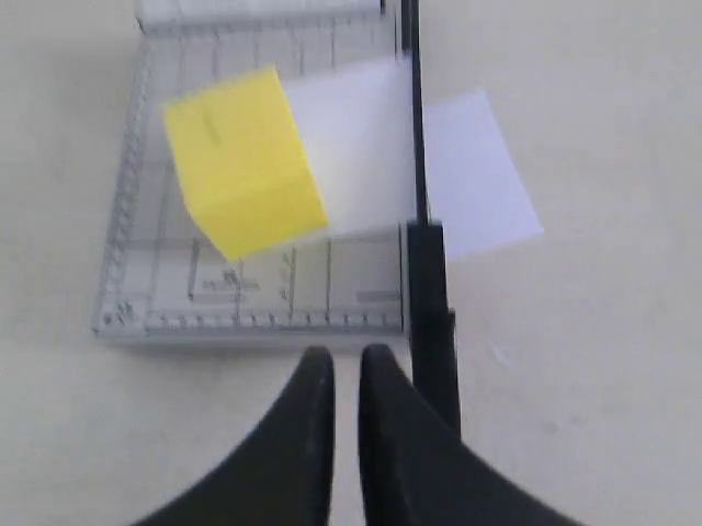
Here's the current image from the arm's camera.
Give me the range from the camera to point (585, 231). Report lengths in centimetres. 33.3 centimetres
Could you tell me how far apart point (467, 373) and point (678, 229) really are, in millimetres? 153 millimetres
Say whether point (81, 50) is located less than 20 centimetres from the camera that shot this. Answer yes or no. no
